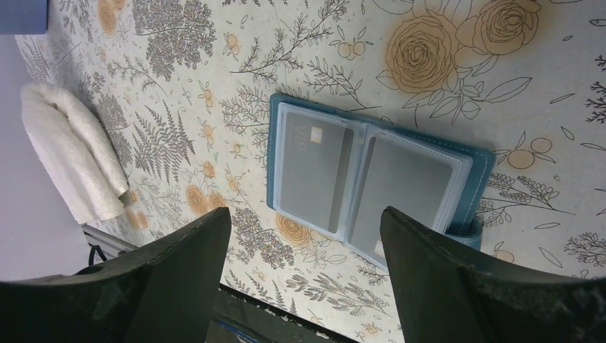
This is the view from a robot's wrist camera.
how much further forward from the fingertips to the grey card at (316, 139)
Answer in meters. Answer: 0.078 meters
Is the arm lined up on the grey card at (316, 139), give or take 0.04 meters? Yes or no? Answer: yes
